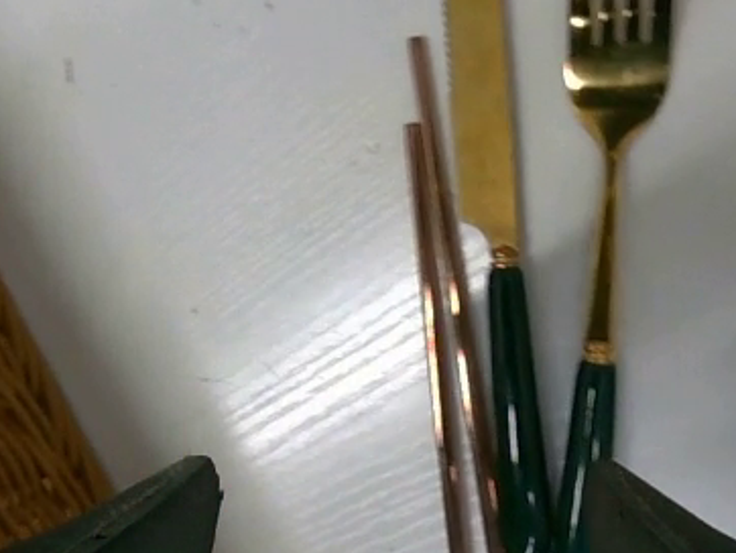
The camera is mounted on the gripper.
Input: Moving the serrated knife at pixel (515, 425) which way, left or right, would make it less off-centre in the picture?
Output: Left.
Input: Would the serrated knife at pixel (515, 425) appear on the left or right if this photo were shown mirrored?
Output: Left.
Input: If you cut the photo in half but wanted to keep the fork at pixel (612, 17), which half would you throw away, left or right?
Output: Left.
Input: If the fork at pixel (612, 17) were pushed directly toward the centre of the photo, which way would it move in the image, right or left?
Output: Left.
